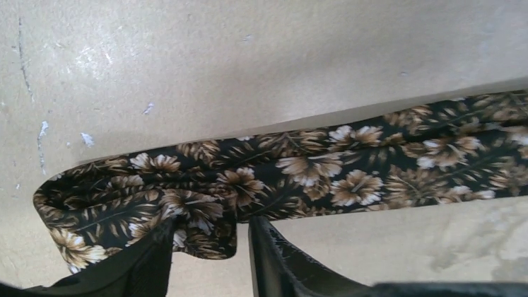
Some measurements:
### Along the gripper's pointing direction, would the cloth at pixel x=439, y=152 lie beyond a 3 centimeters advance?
nope

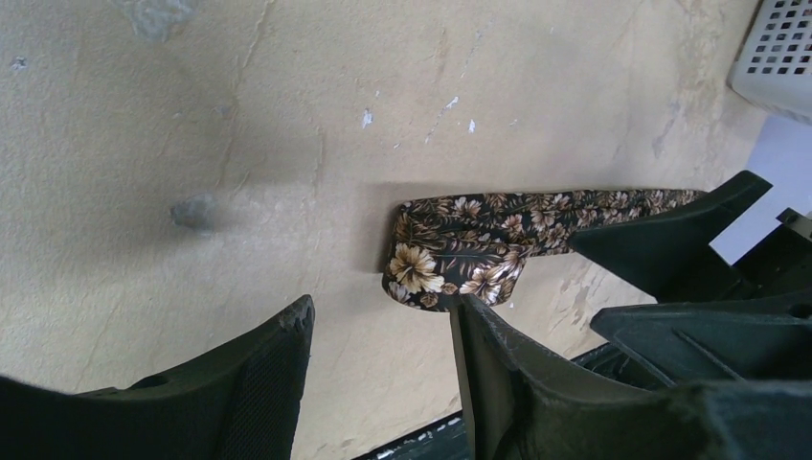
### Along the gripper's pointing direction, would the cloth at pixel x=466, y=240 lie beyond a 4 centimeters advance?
yep

